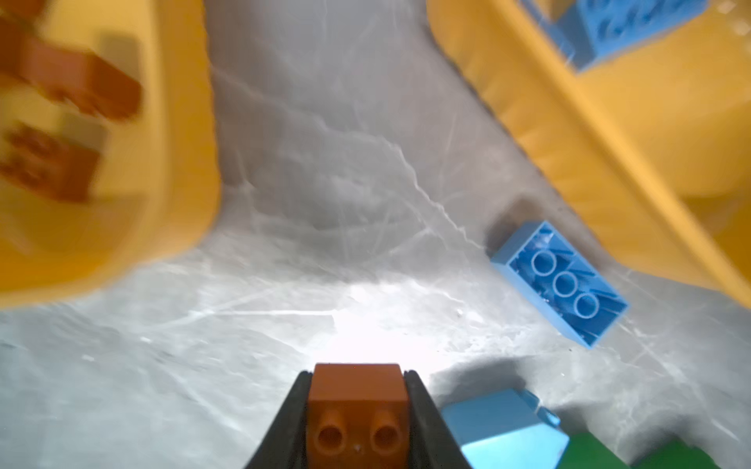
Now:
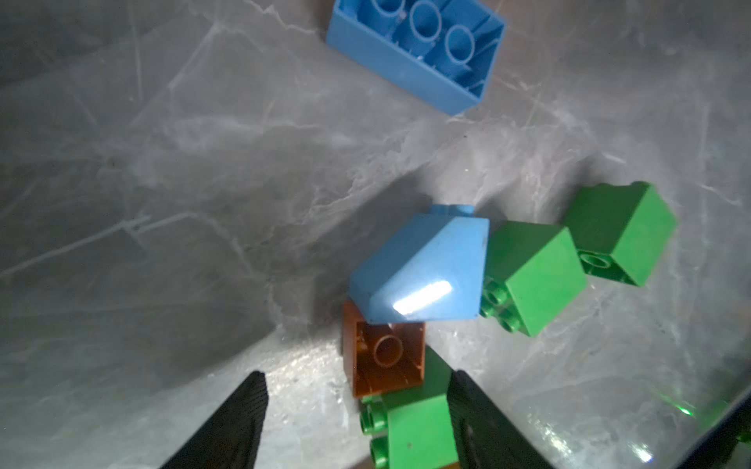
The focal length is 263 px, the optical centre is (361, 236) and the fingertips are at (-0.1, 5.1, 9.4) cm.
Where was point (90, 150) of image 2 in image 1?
[338, 270]
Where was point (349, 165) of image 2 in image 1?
[473, 333]
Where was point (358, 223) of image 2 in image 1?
[463, 375]
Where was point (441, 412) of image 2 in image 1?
out of view
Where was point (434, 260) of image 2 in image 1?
[515, 446]
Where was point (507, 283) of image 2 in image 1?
out of view
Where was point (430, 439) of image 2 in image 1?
out of view
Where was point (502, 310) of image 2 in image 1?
out of view
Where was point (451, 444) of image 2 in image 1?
out of view
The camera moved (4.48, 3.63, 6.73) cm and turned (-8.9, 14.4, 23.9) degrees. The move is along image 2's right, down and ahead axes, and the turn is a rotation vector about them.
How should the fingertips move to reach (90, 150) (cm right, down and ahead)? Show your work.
Match in image 1: (338, 270)
Lens distortion: small
Corrected for the turn = (338, 270) rotated by (8.9, -14.4, -23.9) degrees = (279, 251)
Shift in x = 279 - 90 = 189 px
Pixels from centre = 279 - 361 = -82 px
Depth = (focal length × move right - pixels from centre × move ahead) / shift = (263 × 4.48 - (-82) × 6.73) / 189 = (1178.24 - (-551.86)) / 189 = 1730.1 / 189 = 9.2 cm
Right of the camera ≈ -9.5 cm
Down from the camera ≈ -2.8 cm
From the fingertips = (right, down, depth) - fingertips = (-9.5, -2.8, 9.2) - (-0.1, 5.1, 9.4) = (-9.4, -7.9, -0.2) cm
Between the fingers? no
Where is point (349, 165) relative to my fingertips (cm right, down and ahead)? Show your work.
Match in image 1: (473, 333)
Lens distortion: small, but non-square pixels can throw off triangulation
Depth ≈ 11.7 cm
Right of the camera ≈ -0.5 cm
Down from the camera ≈ -3.0 cm
From the fingertips = (right, down, depth) - fingertips = (-0.5, -3.0, 11.7) - (-0.1, 5.1, 9.4) = (-0.4, -8.1, 2.3) cm
Between the fingers? no
